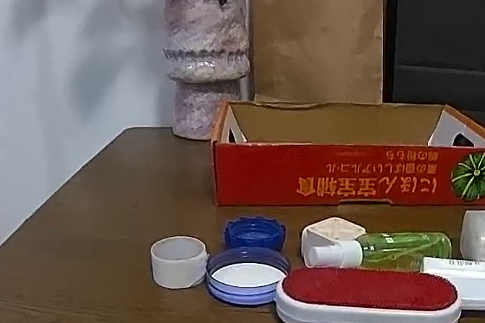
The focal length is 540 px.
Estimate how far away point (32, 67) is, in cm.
89.6
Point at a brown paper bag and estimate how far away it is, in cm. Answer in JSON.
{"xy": [317, 35], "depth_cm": 80.2}
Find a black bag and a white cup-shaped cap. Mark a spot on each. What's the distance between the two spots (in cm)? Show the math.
Black bag: at (469, 46), depth ≈ 75.4 cm
White cup-shaped cap: at (179, 259), depth ≈ 43.9 cm
Offset in the image plane ≈ 45.9 cm
Depth offset = 75.4 − 43.9 = 31.5 cm
Straight-line distance = √(offset in the image plane² + depth offset²) = √(45.9² + 31.5²) = 55.7 cm
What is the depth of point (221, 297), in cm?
40.2
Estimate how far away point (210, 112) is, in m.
0.805
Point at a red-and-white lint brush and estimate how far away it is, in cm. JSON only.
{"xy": [368, 311], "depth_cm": 35.0}
